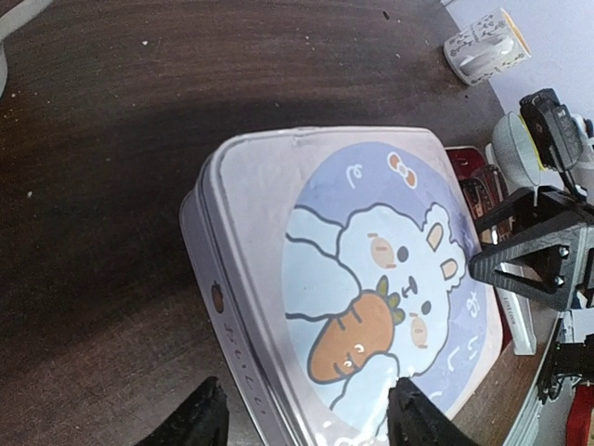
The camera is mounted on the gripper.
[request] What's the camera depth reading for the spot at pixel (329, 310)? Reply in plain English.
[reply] By my estimate, the spot at pixel (329, 310) is 123 mm from the camera.
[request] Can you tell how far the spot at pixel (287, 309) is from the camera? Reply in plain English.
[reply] Looking through the camera, the spot at pixel (287, 309) is about 115 mm away.
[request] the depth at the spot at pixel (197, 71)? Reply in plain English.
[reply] From the lens, the spot at pixel (197, 71) is about 184 mm away.
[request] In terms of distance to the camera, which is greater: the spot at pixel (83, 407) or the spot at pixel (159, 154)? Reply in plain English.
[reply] Checking the spot at pixel (83, 407) against the spot at pixel (159, 154), the farther from the camera turns out to be the spot at pixel (159, 154).
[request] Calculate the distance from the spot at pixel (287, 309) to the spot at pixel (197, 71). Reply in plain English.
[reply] The spot at pixel (287, 309) and the spot at pixel (197, 71) sit about 168 mm from each other.
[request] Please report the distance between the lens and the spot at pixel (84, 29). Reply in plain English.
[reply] The camera sees the spot at pixel (84, 29) at a depth of 143 mm.
